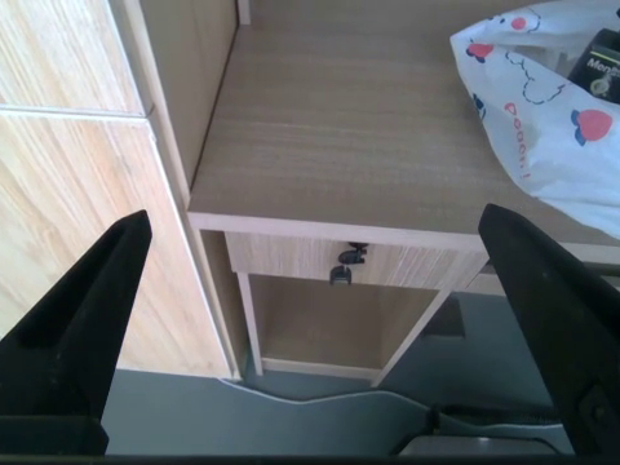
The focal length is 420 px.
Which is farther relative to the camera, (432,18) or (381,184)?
(432,18)

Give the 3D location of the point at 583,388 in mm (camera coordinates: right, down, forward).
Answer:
(56, 32, 91)

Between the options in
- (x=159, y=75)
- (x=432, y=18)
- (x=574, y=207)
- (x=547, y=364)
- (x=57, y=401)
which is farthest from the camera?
(x=432, y=18)

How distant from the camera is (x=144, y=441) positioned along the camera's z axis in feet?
3.00

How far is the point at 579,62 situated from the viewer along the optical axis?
0.45m

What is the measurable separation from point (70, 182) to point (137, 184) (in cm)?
6.7

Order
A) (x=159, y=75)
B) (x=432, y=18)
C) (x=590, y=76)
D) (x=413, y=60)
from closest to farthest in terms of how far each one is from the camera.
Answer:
(x=159, y=75) < (x=590, y=76) < (x=413, y=60) < (x=432, y=18)

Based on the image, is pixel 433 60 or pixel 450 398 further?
pixel 450 398

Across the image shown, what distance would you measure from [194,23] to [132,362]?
749 millimetres

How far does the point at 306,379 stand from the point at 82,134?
2.740ft

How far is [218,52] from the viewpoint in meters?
0.49

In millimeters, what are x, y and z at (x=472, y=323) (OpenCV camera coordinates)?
(420, 238, 1136)

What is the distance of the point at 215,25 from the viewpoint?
0.47 metres

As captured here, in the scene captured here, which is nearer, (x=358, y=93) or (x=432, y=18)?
(x=358, y=93)

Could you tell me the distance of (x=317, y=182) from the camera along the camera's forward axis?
0.43 meters

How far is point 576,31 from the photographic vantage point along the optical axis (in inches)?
18.89

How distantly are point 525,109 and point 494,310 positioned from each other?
87.8 centimetres

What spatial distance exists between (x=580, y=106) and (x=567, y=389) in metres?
0.35

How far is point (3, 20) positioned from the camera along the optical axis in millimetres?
253

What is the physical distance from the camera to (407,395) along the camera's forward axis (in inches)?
40.08

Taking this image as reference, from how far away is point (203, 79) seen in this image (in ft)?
1.42

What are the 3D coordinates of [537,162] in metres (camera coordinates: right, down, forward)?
(0.203, -0.063, 0.397)

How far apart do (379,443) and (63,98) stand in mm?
931
